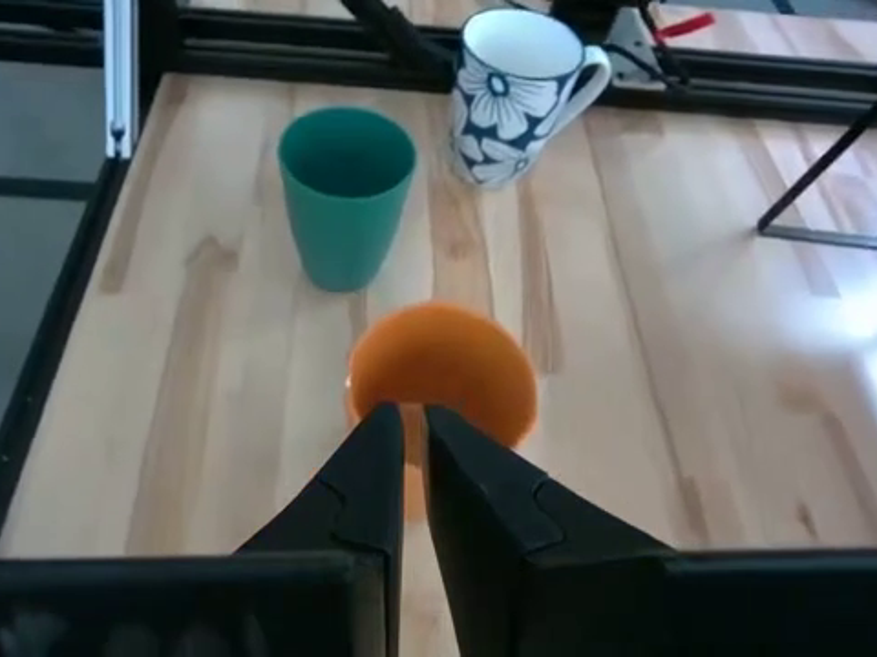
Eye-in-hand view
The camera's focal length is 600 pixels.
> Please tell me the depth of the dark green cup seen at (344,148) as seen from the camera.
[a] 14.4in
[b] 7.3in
a
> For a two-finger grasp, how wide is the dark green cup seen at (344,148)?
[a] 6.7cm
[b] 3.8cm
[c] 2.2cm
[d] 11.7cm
a
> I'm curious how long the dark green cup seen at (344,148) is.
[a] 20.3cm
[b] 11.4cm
b
